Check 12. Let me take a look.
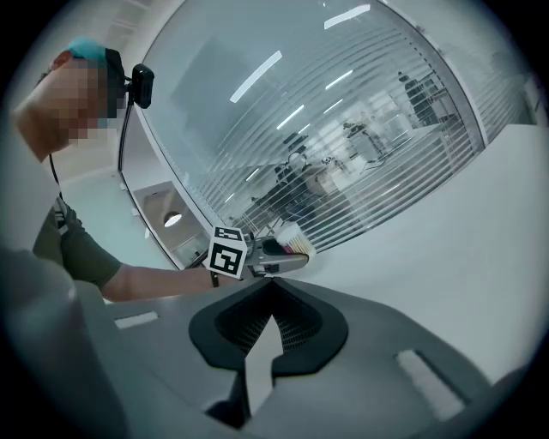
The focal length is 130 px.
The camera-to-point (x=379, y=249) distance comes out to 0.265 m.
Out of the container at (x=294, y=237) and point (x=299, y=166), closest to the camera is the container at (x=294, y=237).
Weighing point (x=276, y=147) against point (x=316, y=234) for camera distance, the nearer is point (x=276, y=147).
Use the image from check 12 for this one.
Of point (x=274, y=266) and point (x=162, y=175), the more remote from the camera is point (x=162, y=175).
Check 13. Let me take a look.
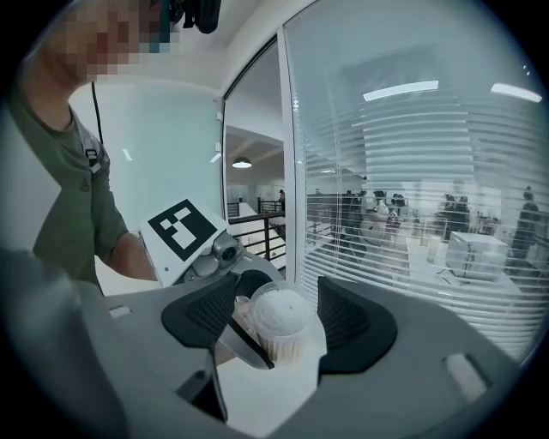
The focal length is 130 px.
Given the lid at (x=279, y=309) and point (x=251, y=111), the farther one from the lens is point (x=251, y=111).
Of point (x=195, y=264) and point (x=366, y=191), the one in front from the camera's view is point (x=195, y=264).
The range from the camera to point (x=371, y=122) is 0.256 m.
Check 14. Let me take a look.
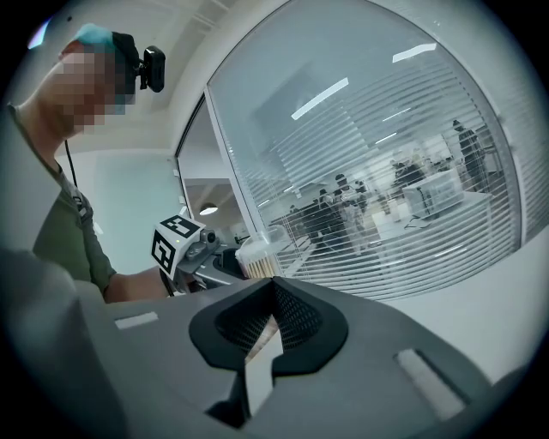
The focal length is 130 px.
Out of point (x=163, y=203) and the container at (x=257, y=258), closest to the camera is the container at (x=257, y=258).
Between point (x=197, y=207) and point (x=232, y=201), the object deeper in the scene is point (x=232, y=201).
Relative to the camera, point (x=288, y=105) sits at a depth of 0.418 m.
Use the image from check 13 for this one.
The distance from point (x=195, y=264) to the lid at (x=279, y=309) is 0.090 m.
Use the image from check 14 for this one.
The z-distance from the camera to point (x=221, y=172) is 1.931 m.
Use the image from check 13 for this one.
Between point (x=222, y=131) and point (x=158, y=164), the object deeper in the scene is point (x=222, y=131).
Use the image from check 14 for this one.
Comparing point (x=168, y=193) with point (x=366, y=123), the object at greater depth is point (x=168, y=193).
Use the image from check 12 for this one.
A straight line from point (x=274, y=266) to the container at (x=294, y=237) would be 0.070 m long.
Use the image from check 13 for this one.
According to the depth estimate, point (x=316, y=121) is 0.375 m from the camera.
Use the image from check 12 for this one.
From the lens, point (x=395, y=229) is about 0.275 m away.
